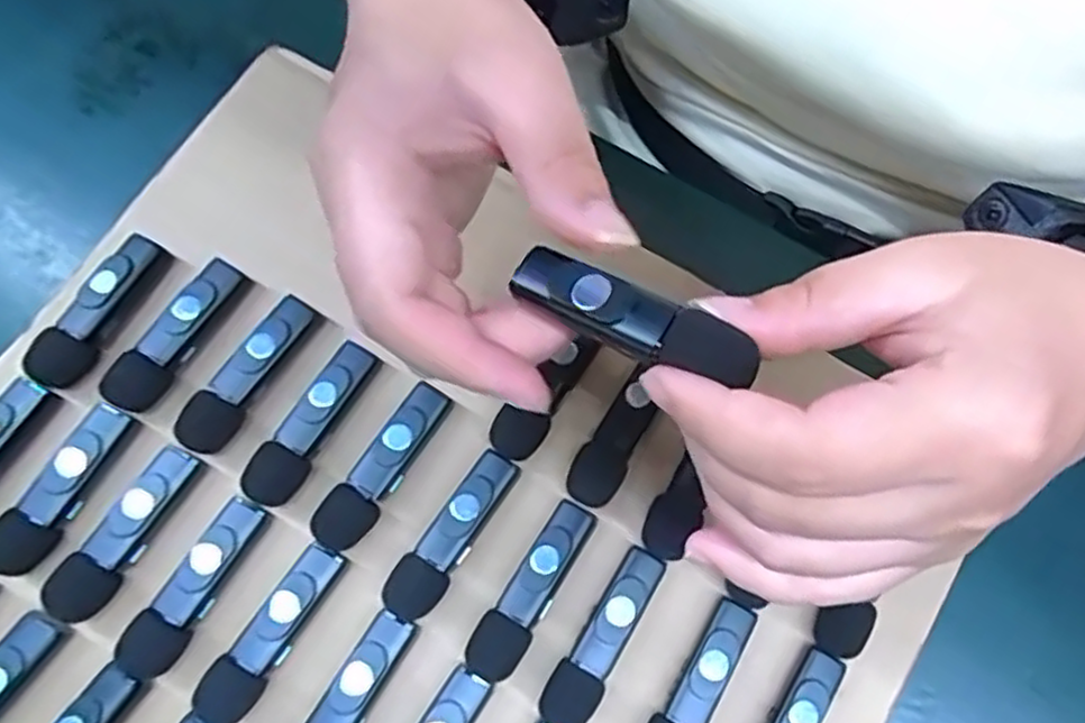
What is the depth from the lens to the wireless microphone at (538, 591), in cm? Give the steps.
Opposite edges: (581, 506), (478, 675)
Actual size parallel to the image plane: about 7.0 cm
Apparent size = sqrt((581 - 478)^2 + (675 - 506)^2) = 198 px
Focal length: about 790 px
Distance = focal length * actual size / apparent size = 790 * 7.0 / 198 = 27.9 cm
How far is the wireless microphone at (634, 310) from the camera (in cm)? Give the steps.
Opposite edges: (513, 274), (758, 371)
Actual size parallel to the image plane: about 6.3 cm
Apparent size = sqrt((758 - 513)^2 + (371 - 274)^2) = 264 px
Distance = focal length * actual size / apparent size = 790 * 6.3 / 264 = 18.9 cm
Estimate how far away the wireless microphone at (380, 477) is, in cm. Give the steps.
Opposite edges: (443, 394), (322, 545)
Actual size parallel to the image plane: about 7.1 cm
Apparent size = sqrt((443 - 322)^2 + (545 - 394)^2) = 193 px
Distance = focal length * actual size / apparent size = 790 * 7.1 / 193 = 29.1 cm
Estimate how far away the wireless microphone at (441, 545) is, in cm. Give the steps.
Opposite edges: (500, 456), (396, 616)
Actual size parallel to the image plane: about 6.9 cm
Apparent size = sqrt((500 - 396)^2 + (616 - 456)^2) = 191 px
Distance = focal length * actual size / apparent size = 790 * 6.9 / 191 = 28.5 cm
